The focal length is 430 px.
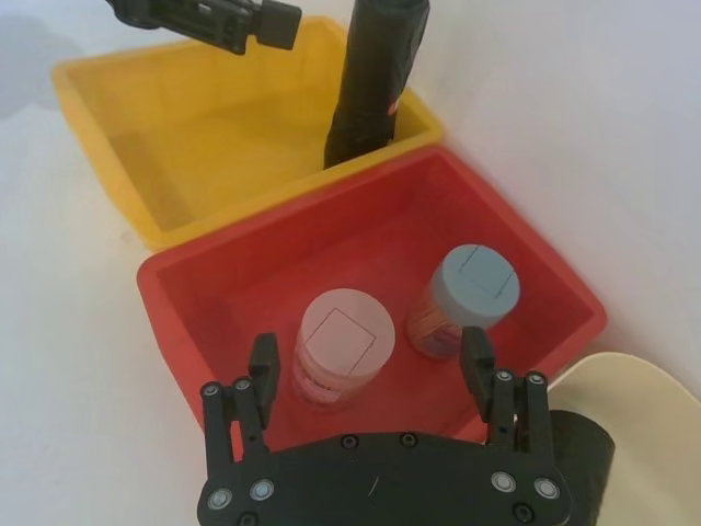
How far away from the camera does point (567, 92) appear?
0.849ft

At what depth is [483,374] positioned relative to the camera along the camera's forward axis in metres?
0.154

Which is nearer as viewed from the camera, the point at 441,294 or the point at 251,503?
the point at 251,503

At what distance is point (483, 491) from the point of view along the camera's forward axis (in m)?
0.100

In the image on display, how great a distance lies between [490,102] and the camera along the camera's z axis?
306mm

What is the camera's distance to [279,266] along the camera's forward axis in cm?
31.4

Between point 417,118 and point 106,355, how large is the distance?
28.2 cm

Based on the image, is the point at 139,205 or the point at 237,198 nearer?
the point at 139,205

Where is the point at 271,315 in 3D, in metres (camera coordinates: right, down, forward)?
(-0.057, 0.037, 0.303)

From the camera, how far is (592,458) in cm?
24.6

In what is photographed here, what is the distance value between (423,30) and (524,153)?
108mm

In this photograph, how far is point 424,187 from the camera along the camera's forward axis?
353mm

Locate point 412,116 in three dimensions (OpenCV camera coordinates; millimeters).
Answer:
(48, -118, 347)

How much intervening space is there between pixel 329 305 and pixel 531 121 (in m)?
0.186

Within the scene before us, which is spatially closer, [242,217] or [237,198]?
[242,217]

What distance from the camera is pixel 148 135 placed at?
1.196 ft

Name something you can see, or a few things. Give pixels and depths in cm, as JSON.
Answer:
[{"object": "pink-lidded jar", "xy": [342, 334], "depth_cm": 21.9}, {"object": "grey-blue-lidded jar", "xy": [473, 279], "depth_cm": 25.2}]

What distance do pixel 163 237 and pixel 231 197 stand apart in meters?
0.113
